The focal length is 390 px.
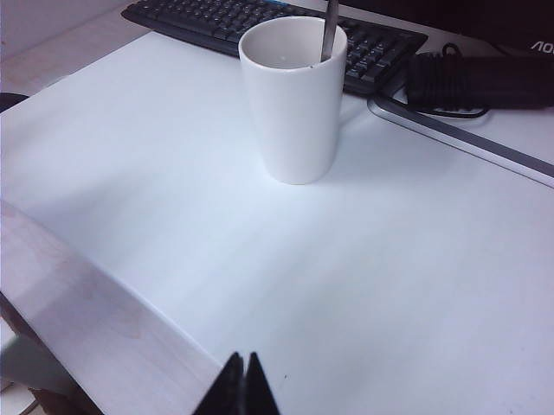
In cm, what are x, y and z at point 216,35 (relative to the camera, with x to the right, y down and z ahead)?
(-8.7, -22.8, 52.6)

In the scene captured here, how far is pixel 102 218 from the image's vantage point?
1.181ft

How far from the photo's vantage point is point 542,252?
0.306 meters

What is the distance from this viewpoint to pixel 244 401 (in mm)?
82

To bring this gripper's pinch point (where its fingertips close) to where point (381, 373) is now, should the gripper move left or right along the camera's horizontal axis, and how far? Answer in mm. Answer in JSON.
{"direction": "right", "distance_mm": 73}

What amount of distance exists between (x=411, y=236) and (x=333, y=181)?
0.089 m

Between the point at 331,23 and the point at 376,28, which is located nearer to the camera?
the point at 331,23

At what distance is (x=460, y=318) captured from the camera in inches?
10.85

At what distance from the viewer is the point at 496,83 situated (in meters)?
0.404

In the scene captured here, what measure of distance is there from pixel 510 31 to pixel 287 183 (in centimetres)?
23.1

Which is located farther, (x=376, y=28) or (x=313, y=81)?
(x=376, y=28)

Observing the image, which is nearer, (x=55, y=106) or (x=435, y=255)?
(x=435, y=255)

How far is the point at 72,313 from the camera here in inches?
11.86

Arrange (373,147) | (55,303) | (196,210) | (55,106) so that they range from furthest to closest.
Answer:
(55,106) > (373,147) > (196,210) > (55,303)

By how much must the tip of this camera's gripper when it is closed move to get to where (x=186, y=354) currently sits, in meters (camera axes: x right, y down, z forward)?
(-0.057, 0.066, 0.179)

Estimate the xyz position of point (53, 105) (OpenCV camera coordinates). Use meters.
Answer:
(-0.279, -0.123, 0.483)

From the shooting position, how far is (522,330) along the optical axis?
267 millimetres

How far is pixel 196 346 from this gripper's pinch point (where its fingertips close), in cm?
19.7

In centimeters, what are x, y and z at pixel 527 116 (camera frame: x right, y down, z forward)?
(25.4, -9.3, 40.9)

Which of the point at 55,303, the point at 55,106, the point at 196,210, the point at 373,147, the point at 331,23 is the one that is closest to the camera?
the point at 331,23

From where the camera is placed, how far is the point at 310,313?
0.937ft

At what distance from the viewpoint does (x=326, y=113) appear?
0.316 meters

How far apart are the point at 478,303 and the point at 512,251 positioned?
2.31 inches

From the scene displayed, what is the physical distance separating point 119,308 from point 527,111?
17.08 inches

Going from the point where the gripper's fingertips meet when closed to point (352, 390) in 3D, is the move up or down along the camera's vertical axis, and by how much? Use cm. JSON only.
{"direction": "down", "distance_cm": 7.9}

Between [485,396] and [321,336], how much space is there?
0.346 feet

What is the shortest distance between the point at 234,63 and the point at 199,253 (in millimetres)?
301
